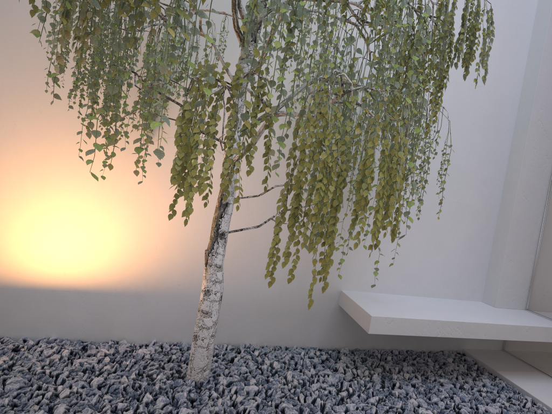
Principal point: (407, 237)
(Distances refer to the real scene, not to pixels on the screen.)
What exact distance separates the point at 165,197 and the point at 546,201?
2647 millimetres

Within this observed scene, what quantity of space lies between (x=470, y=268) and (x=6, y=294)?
2.88 meters

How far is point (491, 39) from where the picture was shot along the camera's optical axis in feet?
7.06

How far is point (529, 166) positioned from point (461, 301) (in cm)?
114

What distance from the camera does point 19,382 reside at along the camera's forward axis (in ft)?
6.56

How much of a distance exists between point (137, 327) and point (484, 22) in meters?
3.09

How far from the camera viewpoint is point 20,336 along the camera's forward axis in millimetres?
2495

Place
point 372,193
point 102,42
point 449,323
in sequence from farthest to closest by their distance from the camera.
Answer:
1. point 372,193
2. point 449,323
3. point 102,42

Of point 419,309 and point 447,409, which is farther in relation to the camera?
point 419,309

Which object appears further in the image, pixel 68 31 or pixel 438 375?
pixel 438 375

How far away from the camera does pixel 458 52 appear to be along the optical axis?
6.46 ft

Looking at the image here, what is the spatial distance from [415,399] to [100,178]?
85.8 inches

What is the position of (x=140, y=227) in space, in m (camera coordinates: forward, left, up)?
(2.66, 1.54, 0.06)

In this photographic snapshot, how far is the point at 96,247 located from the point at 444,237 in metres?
2.22

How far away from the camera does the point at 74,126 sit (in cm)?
248

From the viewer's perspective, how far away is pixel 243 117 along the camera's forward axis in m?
1.53

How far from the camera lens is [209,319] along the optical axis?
2.30 meters

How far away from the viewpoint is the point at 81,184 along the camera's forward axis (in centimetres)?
252

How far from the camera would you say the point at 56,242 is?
2510mm

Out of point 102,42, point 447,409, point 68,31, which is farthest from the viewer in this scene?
point 447,409

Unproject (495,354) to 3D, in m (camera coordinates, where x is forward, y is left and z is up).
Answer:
(3.58, -0.74, -0.92)

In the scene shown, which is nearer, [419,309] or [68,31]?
[68,31]

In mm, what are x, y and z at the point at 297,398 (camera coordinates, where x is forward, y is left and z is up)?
(2305, 525, -819)
